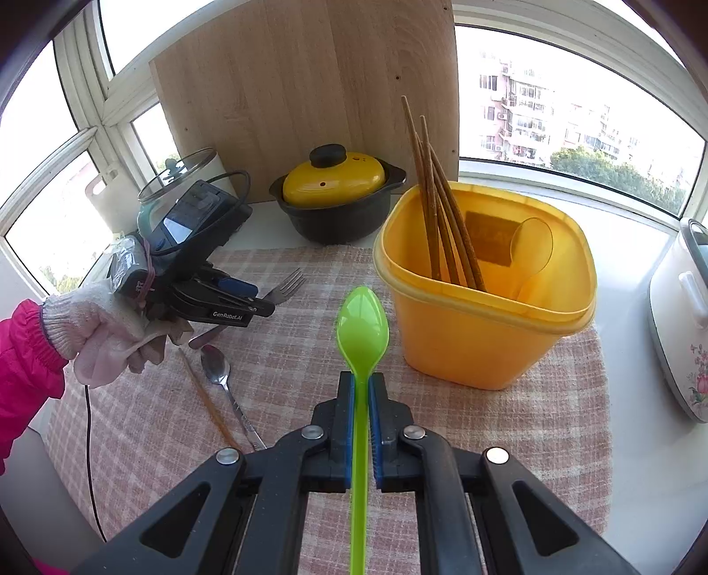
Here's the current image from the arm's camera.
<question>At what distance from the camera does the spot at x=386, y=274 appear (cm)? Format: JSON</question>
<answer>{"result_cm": 15.0}</answer>
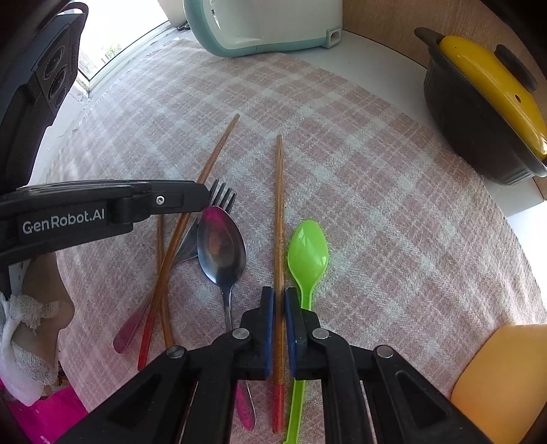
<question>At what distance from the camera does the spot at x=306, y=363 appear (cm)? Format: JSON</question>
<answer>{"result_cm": 6.7}</answer>
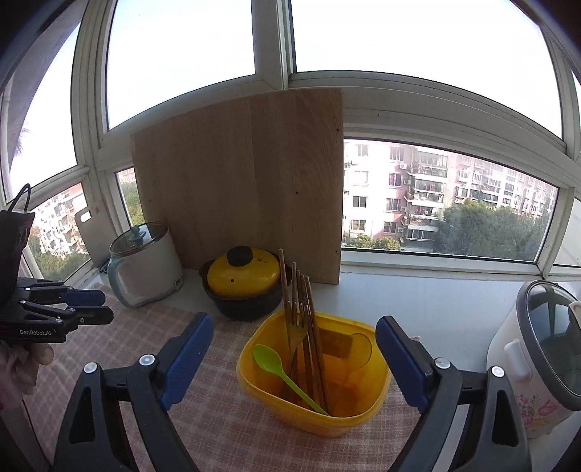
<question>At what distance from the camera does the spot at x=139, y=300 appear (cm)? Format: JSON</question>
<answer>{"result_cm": 44.3}</answer>
